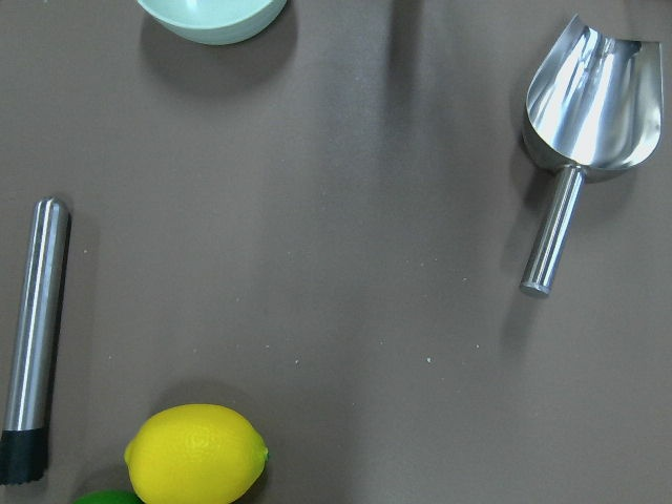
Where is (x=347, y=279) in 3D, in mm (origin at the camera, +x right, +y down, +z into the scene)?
(7, 22, 369)

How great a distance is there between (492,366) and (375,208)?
0.146 meters

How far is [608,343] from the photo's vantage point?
1.151 feet

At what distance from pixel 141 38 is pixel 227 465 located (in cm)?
35.0

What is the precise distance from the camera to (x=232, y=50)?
1.341 feet

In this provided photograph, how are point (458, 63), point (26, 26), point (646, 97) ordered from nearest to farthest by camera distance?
point (646, 97)
point (458, 63)
point (26, 26)

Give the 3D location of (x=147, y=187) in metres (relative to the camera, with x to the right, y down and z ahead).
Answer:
(-0.152, -0.051, 0.390)

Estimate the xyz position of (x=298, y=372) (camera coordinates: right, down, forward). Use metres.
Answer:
(-0.028, 0.090, 0.358)

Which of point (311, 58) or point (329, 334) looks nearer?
point (329, 334)

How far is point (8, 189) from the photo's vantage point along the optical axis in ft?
1.298

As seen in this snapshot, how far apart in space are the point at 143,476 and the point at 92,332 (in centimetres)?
12.6

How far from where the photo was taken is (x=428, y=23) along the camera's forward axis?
404 millimetres

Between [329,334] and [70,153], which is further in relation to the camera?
[70,153]

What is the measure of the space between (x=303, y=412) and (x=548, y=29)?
0.361 metres

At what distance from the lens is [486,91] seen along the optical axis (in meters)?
0.391

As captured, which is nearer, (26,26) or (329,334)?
(329,334)

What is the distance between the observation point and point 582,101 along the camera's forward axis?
36.1 centimetres

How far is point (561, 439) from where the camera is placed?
1.118 feet

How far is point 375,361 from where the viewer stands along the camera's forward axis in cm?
35.7

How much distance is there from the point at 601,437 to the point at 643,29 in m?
0.322

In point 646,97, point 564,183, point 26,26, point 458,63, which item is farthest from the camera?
point 26,26

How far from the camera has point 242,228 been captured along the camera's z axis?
1.246ft

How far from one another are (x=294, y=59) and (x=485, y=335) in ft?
0.882
